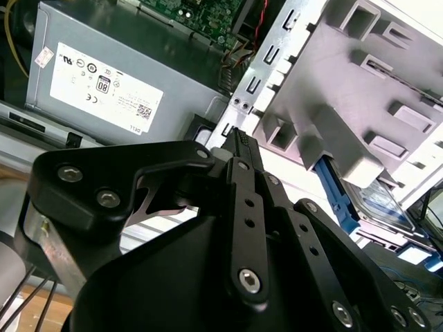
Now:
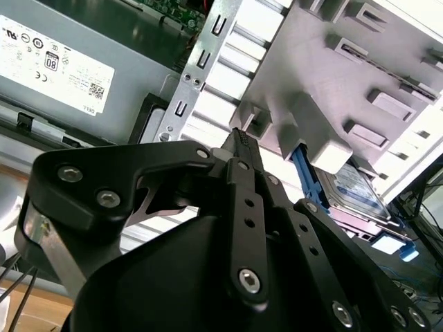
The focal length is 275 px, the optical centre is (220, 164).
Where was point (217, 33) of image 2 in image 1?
[267, 61]
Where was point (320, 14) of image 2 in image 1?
[346, 31]
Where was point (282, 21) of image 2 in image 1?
[309, 37]
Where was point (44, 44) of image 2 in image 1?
[98, 69]
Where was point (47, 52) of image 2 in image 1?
[100, 76]
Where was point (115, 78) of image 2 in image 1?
[163, 100]
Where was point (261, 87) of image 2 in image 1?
[285, 100]
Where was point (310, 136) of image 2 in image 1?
[339, 151]
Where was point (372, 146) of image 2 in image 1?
[391, 156]
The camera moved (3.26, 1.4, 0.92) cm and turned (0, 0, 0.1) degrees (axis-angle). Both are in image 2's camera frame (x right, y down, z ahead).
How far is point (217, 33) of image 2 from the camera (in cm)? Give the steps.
Match in image 1: (267, 61)
Lens distortion: small
With the camera's turn undone = (267, 61) rotated by (0, 0, -0.1) degrees = (267, 61)
Parallax in x = 267 − 217 = 50 px
Pixels from centre = 267 − 220 = 47 px
Depth = (focal length × move right − pixels from centre × move ahead) ÷ parallax = (275 × 3.26 − 47 × 0.92) ÷ 50 = (896.5 − 43.24) ÷ 50 = 853.26 ÷ 50 = 17.1 cm
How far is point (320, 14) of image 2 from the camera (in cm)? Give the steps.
Match in image 1: (346, 31)
Lens distortion: small
With the camera's turn undone = (346, 31) rotated by (0, 0, -0.1) degrees = (346, 31)
Parallax in x = 346 − 320 = 26 px
Pixels from centre = 346 − 220 = 126 px
Depth = (focal length × move right − pixels from centre × move ahead) ÷ parallax = (275 × 3.26 − 126 × 0.92) ÷ 26 = (896.5 − 115.92) ÷ 26 = 780.58 ÷ 26 = 30.0 cm
